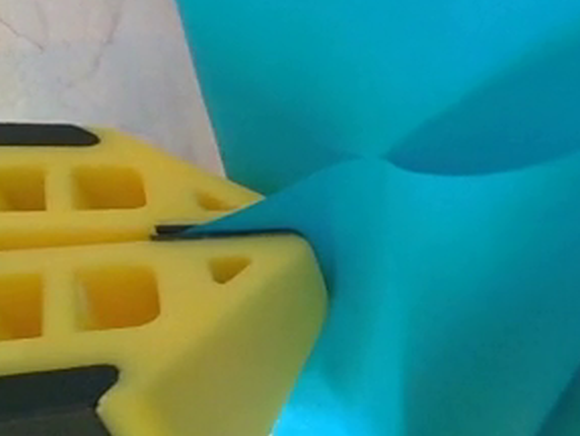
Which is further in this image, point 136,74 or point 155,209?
point 136,74

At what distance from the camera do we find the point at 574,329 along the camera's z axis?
0.083 m

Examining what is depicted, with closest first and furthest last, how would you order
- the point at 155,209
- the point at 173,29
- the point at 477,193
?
the point at 477,193 < the point at 155,209 < the point at 173,29

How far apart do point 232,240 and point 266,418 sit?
0.024 meters

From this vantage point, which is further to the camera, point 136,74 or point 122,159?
point 136,74

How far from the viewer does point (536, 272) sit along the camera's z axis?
8.5 centimetres

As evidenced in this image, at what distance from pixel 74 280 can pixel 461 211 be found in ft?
0.154

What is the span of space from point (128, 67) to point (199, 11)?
0.120ft

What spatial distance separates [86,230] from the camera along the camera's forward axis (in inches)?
4.17

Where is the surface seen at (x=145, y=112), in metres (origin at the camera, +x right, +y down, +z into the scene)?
(-0.027, -0.020, 0.154)

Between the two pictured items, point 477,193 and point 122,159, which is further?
point 122,159

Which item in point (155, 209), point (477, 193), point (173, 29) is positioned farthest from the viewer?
point (173, 29)

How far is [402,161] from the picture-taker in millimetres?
101

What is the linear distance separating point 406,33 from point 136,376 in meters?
0.050

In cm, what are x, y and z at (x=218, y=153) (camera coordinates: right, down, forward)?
(-1.2, -1.1, 13.7)

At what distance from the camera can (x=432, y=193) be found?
0.095m

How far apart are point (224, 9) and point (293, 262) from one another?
40 millimetres

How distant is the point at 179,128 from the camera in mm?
145

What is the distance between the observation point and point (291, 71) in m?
0.113

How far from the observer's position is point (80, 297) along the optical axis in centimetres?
9.8

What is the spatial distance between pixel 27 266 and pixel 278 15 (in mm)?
47

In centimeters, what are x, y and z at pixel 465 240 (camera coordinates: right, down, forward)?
(2.1, 0.3, 9.2)

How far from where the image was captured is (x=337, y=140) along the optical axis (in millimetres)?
109
